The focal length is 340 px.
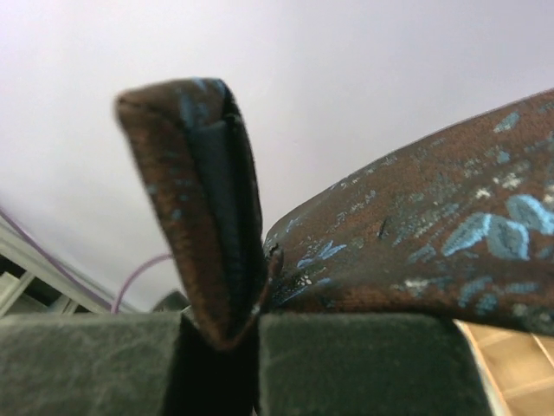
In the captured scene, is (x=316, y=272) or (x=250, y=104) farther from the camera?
(x=250, y=104)

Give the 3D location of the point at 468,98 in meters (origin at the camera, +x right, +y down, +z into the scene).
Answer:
(0.345, -0.204, 0.612)

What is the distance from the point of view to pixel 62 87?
0.56 m

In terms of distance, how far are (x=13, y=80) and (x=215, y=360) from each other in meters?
0.70

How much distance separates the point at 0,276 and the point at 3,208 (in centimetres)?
231.3

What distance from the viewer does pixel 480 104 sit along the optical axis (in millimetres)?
621

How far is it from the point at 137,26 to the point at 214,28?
0.12m

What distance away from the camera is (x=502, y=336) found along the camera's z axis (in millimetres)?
497

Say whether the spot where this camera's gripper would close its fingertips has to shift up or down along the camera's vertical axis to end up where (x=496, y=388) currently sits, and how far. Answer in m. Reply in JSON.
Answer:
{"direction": "down", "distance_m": 0.223}

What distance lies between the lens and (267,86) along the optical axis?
559 mm

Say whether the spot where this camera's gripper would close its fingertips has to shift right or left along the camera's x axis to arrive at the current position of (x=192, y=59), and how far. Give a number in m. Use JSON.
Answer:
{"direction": "left", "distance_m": 0.133}

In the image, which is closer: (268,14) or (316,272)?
(316,272)

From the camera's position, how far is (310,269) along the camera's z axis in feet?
0.28

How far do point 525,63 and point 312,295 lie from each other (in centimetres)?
74.0

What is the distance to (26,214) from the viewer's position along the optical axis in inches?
25.54

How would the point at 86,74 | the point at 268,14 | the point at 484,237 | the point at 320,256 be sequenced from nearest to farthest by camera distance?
the point at 484,237 < the point at 320,256 < the point at 268,14 < the point at 86,74

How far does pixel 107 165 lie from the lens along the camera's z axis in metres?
0.62

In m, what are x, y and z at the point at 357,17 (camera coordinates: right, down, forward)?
(0.122, -0.304, 0.531)

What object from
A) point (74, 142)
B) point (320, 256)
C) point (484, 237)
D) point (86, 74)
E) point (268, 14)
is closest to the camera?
point (484, 237)

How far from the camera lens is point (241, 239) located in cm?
6.6

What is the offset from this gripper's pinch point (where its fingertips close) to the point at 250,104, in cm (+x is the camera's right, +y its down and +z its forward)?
(-4.3, -19.8, 42.1)

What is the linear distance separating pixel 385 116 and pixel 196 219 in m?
0.61

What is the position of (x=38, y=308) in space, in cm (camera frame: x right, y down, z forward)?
(-199.9, 81.4, 277.5)

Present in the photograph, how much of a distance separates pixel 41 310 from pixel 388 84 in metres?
3.26

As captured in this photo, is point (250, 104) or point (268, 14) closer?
point (268, 14)

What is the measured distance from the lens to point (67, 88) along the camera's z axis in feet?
1.83

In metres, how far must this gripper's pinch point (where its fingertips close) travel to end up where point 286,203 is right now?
0.50
